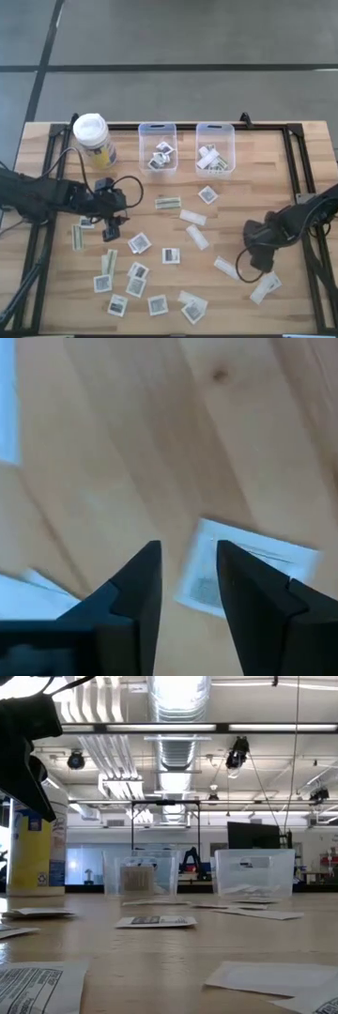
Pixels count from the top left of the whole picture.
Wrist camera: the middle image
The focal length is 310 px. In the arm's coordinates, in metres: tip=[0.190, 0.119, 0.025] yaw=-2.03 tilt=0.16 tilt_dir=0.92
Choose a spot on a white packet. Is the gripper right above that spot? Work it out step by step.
White packet: pixel (204, 568)
Spot straight below the gripper: (201, 520)
Error right in the picture ≈ 0.003 m
Error up in the picture ≈ -0.024 m
Picture right, in the arm's axes = (cos(yaw), sin(yaw)) = (cos(-2.03), sin(-2.03)) = (-0.443, -0.896)
Picture up, in the arm's axes = (-sin(yaw), cos(yaw)) = (0.896, -0.443)
Move = error right × picture right + error up × picture up = 0.003 × (-0.443, -0.896) + (-0.024) × (0.896, -0.443) = (-0.023, 0.008) m
Target = tip + move = (0.190, 0.119) + (-0.023, 0.008) = (0.167, 0.127) m
Length of the move = √((-0.023)² + 0.008²) = 0.024 m
Lined up (within 0.02 m)? 0.024 ≥ 0.02, so no
